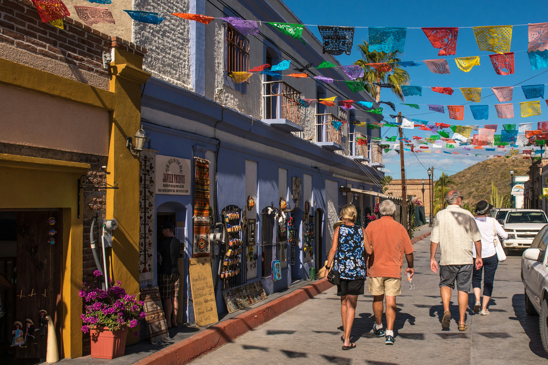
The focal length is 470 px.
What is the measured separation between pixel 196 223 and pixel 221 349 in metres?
2.25

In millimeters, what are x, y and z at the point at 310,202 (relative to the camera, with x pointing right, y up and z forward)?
(1097, -606, 14391)

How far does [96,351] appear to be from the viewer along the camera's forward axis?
545 centimetres

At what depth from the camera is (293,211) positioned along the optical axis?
13.3 meters

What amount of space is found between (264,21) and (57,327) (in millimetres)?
8644

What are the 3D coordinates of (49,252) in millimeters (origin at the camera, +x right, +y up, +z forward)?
(-2590, -810, 5480)

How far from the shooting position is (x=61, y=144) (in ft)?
17.7

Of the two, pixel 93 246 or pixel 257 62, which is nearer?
pixel 93 246

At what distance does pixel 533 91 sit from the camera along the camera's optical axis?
35.6 ft

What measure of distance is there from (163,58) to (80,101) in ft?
7.53

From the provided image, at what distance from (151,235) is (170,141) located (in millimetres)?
1517

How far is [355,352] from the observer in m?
5.92

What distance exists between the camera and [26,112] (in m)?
4.96

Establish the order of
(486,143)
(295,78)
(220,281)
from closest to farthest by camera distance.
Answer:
(220,281), (295,78), (486,143)

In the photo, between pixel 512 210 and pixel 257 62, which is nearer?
pixel 257 62

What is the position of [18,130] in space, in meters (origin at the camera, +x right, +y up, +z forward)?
(-2.62, 0.53, 4.85)

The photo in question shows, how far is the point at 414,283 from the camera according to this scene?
1163cm

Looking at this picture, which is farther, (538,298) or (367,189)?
(367,189)

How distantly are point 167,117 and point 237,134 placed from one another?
256 centimetres

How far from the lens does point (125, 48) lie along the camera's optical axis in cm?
629

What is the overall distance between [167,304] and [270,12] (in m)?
7.37

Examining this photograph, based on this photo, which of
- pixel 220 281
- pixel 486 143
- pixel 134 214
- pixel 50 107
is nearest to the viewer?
pixel 50 107

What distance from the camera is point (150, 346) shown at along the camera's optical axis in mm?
6133
